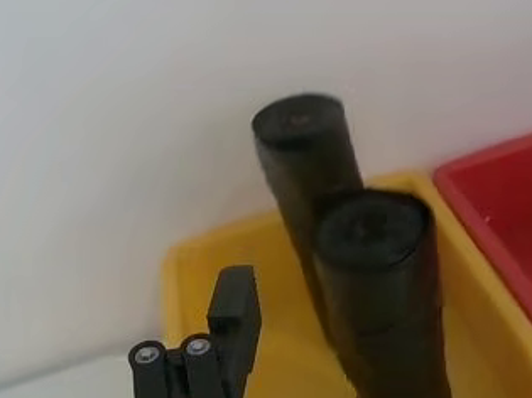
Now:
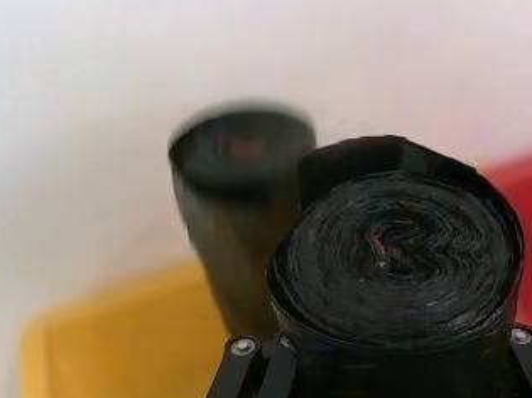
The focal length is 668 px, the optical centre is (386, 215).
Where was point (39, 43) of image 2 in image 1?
[176, 59]
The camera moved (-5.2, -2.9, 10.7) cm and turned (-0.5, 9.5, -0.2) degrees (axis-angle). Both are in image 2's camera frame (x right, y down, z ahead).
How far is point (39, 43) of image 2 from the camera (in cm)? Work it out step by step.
Match in image 1: (176, 59)
Lens distortion: small
Without the rotation = (176, 59) rotated by (0.5, -9.5, 0.2) degrees = (46, 41)
Parallax in x = 46 − 39 = 7 px, too small to triangulate
Depth ≈ 23.9 cm
